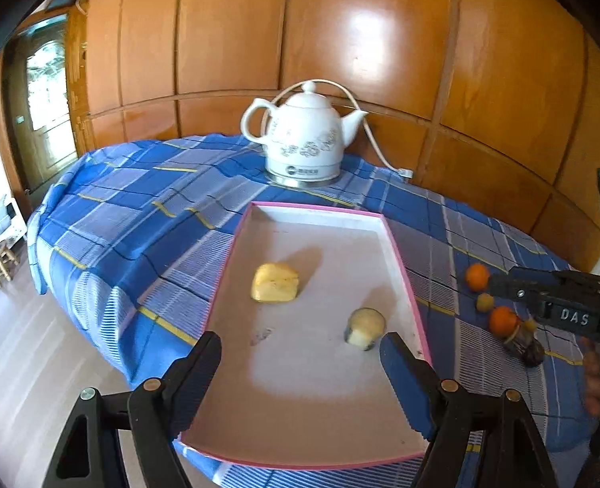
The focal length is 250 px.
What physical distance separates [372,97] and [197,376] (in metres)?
0.593

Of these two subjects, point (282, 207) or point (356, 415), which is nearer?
point (356, 415)

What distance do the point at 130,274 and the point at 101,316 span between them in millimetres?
63

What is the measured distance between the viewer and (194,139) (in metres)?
0.671

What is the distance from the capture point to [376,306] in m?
0.242

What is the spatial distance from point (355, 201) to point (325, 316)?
0.239m

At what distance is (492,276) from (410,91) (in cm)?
46.9

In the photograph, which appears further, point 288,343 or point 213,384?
point 288,343

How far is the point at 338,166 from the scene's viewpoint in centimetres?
45.8

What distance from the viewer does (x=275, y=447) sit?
0.430ft

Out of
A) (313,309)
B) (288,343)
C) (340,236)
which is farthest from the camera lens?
(340,236)

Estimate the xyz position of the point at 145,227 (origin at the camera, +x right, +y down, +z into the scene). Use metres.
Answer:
(-0.230, -0.030, 0.314)

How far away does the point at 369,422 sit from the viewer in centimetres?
14.9

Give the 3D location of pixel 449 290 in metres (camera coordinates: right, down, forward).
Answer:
(0.198, 0.057, 0.276)

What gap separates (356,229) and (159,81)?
835mm

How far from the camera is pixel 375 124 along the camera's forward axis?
51.2 cm

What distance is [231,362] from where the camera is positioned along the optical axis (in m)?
0.183

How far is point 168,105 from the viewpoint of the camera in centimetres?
66.2

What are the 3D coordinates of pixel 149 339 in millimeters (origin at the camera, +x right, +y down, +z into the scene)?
(-149, 90, 194)

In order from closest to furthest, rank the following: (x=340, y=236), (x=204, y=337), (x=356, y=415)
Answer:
(x=204, y=337), (x=356, y=415), (x=340, y=236)

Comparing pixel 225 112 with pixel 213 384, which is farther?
pixel 225 112

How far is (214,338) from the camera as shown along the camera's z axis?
0.331ft

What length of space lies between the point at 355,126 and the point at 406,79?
0.198 meters
